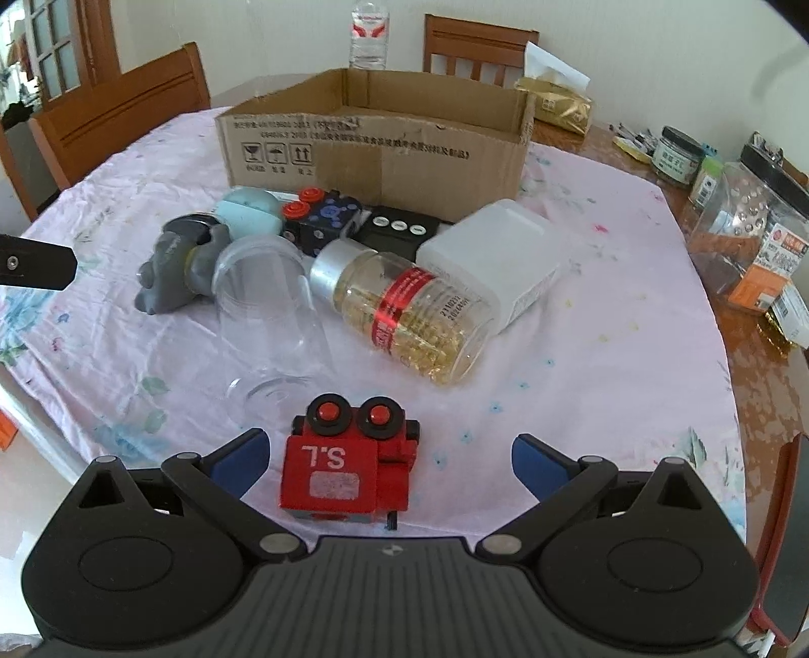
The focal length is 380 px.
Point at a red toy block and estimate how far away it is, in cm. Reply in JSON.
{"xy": [349, 468], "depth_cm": 13.3}
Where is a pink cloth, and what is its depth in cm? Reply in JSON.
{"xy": [582, 355], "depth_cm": 20.0}
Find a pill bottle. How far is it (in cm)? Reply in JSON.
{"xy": [405, 309], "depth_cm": 16.3}
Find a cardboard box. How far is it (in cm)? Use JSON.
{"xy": [374, 147], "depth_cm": 23.5}
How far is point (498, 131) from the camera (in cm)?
39.3
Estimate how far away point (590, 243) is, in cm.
27.2
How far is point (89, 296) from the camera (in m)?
0.22
